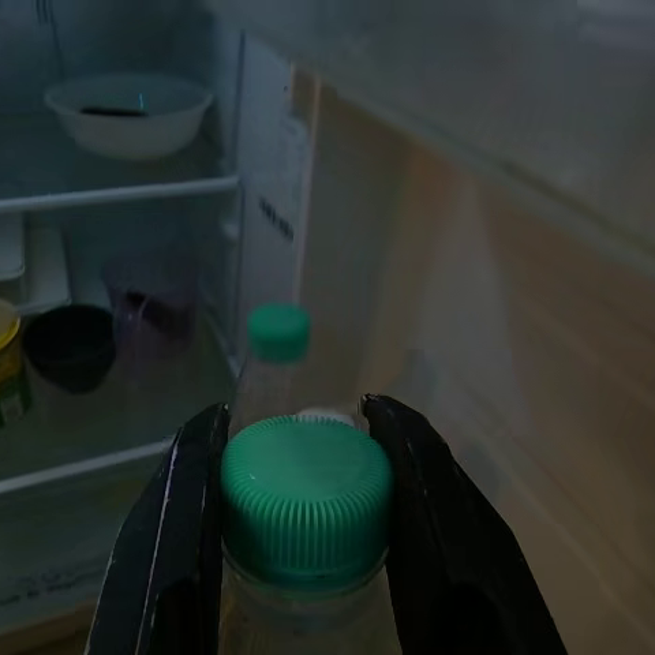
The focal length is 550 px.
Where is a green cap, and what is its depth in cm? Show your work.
Pixel: (306, 481)
Endpoints: (307, 418), (307, 590)
Size in pixels = 590 − 418 = 172 px
Real size ≈ 2.7 cm
Depth = focal length × real size ÷ size in pixels = 550 × 2.7 ÷ 172 = 8.6 cm
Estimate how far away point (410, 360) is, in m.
0.307
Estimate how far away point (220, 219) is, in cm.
53.8
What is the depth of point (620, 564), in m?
0.197
